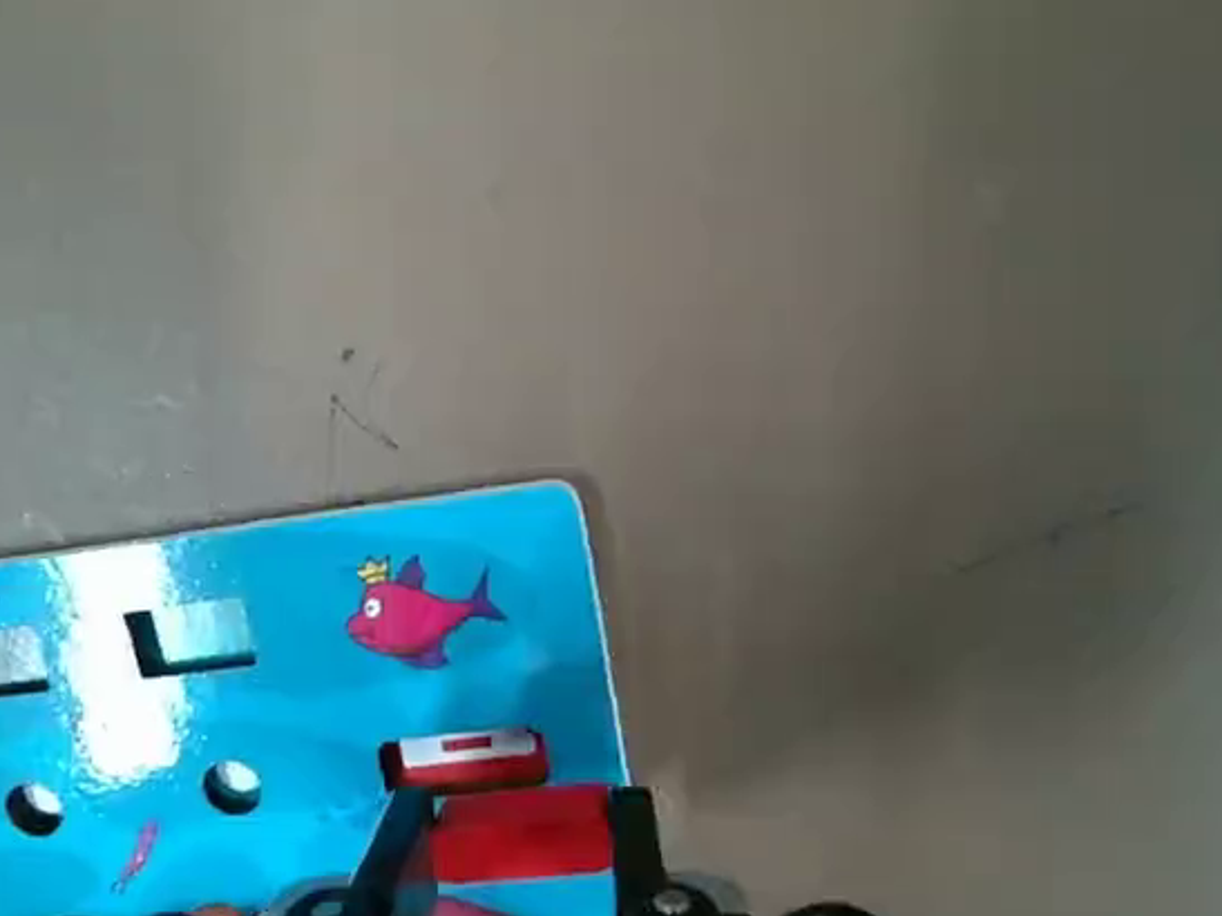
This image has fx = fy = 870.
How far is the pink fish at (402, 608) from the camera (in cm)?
16.4
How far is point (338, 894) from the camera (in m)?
0.11
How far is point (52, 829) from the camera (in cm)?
17.9
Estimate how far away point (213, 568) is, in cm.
16.4
